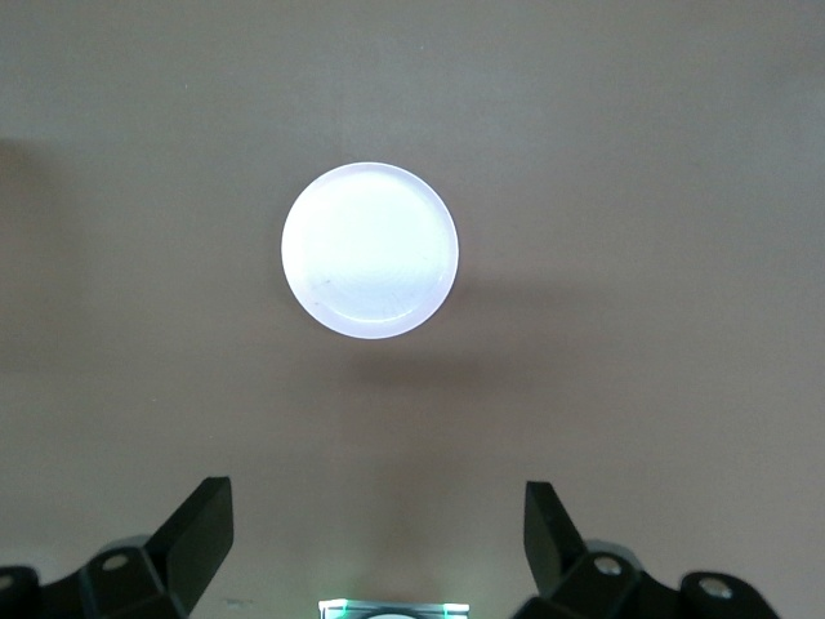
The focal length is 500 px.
Prompt: Approach-axis distance from fingertips to the white plate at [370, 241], please.
A. 0.10 metres
B. 0.05 metres
C. 0.39 metres
D. 0.20 metres
Response: C.

Prompt: camera image wise should i go up or down to be aiming at the white plate
A. down
B. up
Response: B.

Prompt: Where's the white plate relative to the claw, left or right?
A. left
B. right
Response: A.

